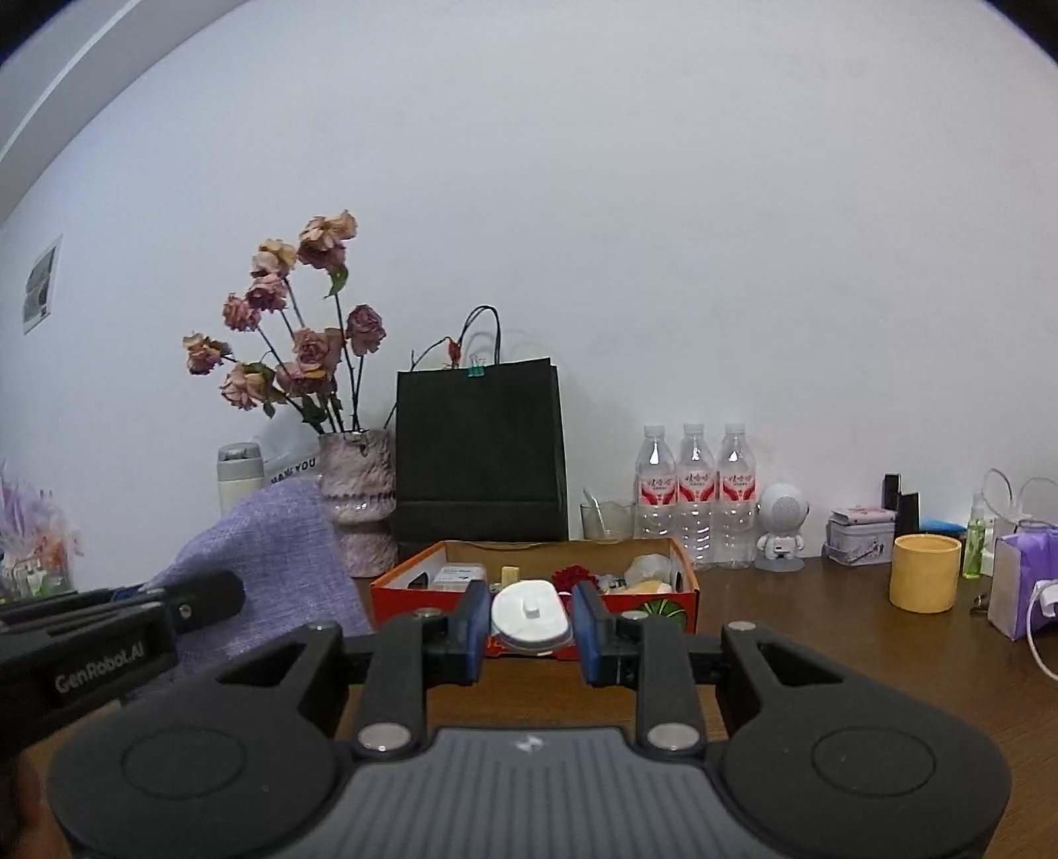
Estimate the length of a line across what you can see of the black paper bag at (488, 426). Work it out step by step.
Actual size ≈ 25.0 cm
Edges: (395, 435), (562, 420)
Size in pixels = sqrt((562 - 395)^2 + (435 - 420)^2) = 168 px
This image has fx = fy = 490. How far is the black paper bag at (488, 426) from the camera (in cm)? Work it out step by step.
Distance from the camera = focal length * actual size / size in pixels = 490 * 25.0 / 168 = 72.9 cm
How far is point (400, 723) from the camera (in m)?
0.059
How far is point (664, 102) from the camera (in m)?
0.683
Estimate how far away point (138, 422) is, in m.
0.973
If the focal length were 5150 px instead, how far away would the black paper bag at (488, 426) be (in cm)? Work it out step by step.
Distance from the camera = focal length * actual size / size in pixels = 5150 * 25.0 / 168 = 766.4 cm
